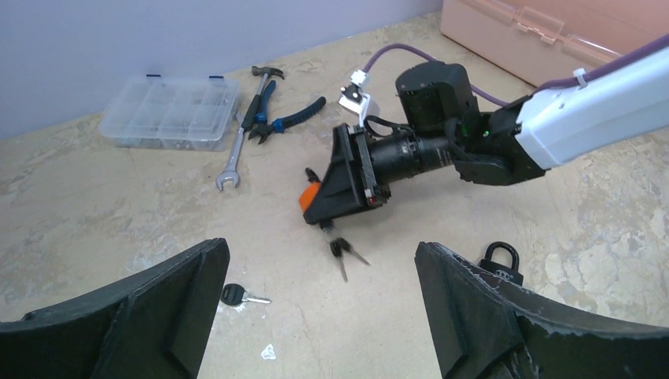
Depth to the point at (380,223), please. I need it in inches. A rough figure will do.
It's about 19 in away.
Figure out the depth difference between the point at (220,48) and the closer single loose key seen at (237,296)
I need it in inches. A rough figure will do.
The point at (220,48) sits 8 in further back.
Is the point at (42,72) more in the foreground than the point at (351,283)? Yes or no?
No.
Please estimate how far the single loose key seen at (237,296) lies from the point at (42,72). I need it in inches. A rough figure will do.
Straight line: 19 in.
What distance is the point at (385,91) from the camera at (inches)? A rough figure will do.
25 in or so.
